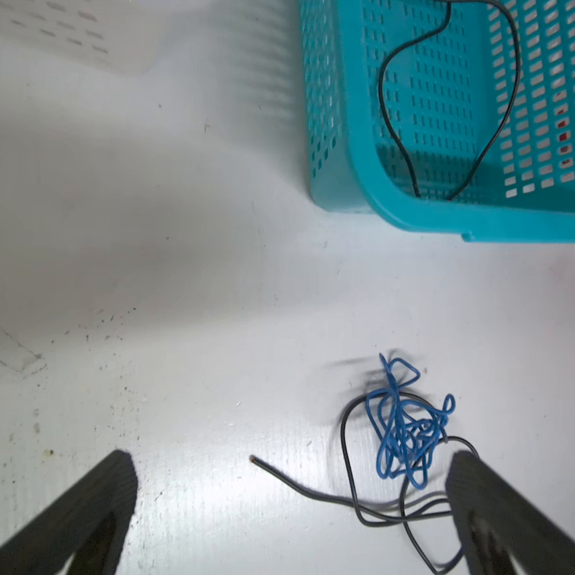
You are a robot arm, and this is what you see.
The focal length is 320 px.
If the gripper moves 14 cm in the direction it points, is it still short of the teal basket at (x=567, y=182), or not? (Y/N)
Y

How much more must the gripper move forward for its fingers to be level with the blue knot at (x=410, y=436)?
10.2 cm

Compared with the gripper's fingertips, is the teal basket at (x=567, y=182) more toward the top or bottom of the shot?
top

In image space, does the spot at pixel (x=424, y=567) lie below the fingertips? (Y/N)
Y

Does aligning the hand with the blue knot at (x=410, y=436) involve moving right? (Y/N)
Y

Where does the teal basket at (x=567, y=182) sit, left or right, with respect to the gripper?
right

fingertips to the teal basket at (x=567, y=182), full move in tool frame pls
right by 22.2 cm; up by 4.1 cm; forward by 20.4 cm

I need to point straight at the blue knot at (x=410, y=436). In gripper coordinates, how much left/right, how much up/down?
right by 8.6 cm; down by 11.0 cm

